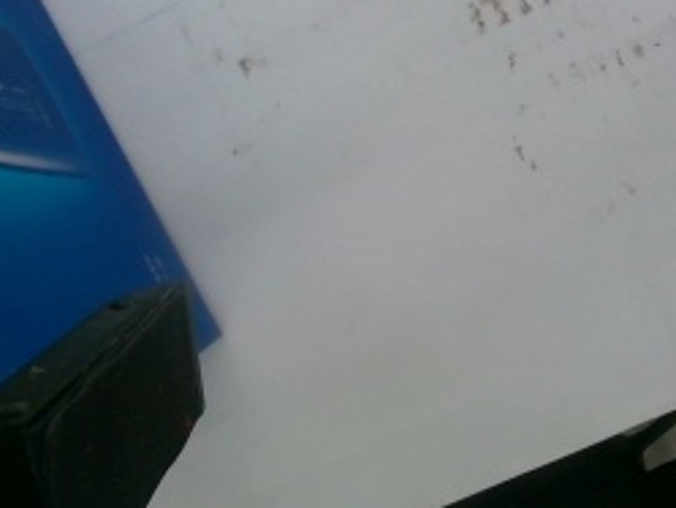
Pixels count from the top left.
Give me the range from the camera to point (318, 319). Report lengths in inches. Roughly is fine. 12 inches
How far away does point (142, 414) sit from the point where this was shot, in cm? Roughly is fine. 8 centimeters
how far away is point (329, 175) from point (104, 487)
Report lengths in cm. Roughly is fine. 24 centimeters
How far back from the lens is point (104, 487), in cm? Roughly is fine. 7 centimeters
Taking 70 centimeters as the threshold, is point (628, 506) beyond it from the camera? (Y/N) N
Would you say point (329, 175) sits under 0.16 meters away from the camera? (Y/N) N
